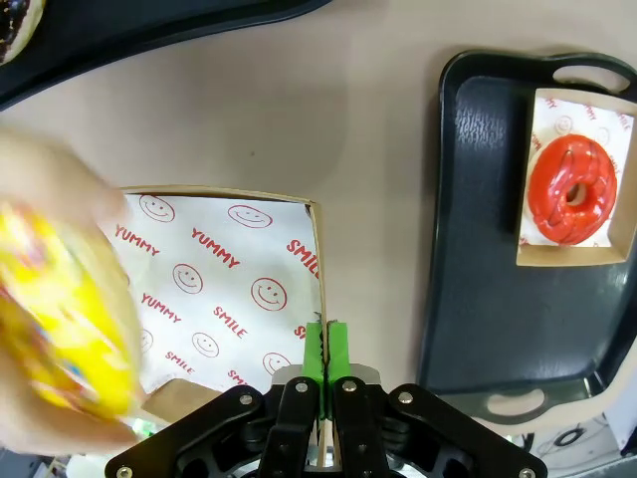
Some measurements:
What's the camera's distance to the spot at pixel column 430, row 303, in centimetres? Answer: around 32.0 centimetres
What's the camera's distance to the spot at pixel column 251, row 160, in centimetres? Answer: around 29.4 centimetres
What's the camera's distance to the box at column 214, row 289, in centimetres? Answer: around 15.1 centimetres
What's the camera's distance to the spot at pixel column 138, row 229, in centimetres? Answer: around 14.9 centimetres
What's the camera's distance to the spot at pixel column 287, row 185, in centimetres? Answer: around 30.1 centimetres
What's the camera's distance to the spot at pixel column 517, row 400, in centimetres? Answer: around 39.1 centimetres
